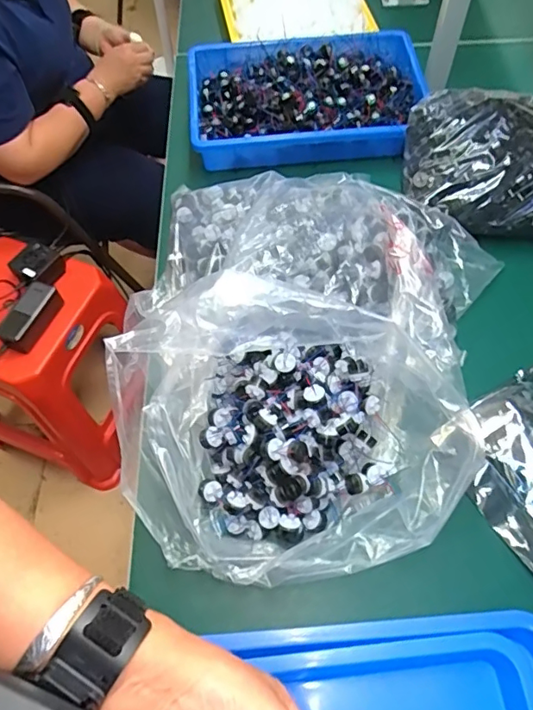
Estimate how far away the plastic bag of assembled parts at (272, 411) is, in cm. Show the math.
Endpoints: (117, 433), (479, 435)
Physical size ≈ 35.1 cm
Size in pixels = sqrt((479 - 117)^2 + (435 - 433)^2) = 362 px
Focal length ≈ 520 px
Distance = focal length * physical size / size in pixels = 520 * 35.1 / 362 = 50.4 cm
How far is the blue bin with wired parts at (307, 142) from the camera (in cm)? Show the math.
Endpoints: (189, 110), (427, 91)
Physical size ≈ 38.5 cm
Size in pixels = sqrt((427 - 189)^2 + (110 - 91)^2) = 239 px
Distance = focal length * physical size / size in pixels = 520 * 38.5 / 239 = 83.8 cm
